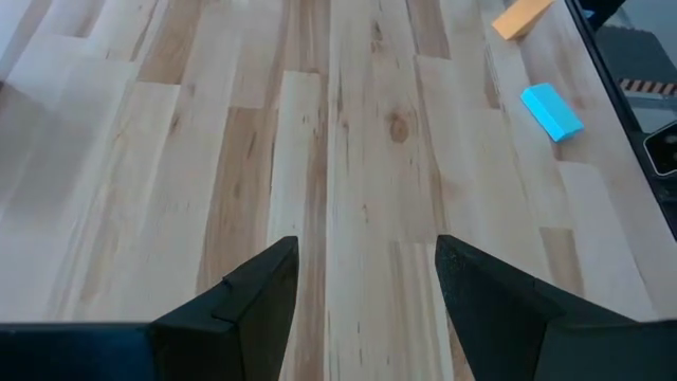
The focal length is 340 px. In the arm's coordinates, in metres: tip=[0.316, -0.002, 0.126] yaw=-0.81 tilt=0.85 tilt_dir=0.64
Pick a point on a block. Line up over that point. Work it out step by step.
Block: at (548, 107)
Spot straight below the gripper: (327, 319)
Error right in the picture ≈ 0.216 m
Error up in the picture ≈ 0.203 m
Picture right, in the arm's axes = (cos(yaw), sin(yaw)) = (cos(-0.81), sin(-0.81)) = (0.689, -0.724)
Picture up, in the arm's axes = (-sin(yaw), cos(yaw)) = (0.724, 0.689)
Move = error right × picture right + error up × picture up = 0.216 × (0.689, -0.724) + 0.203 × (0.724, 0.689) = (0.296, -0.017) m
New position = tip + move = (0.316, -0.002) + (0.296, -0.017) = (0.612, -0.019) m
Length of the move = √(0.296² + (-0.017)²) = 0.296 m
Lined up before moving (within 0.02 m)? 0.296 ≥ 0.02, so no
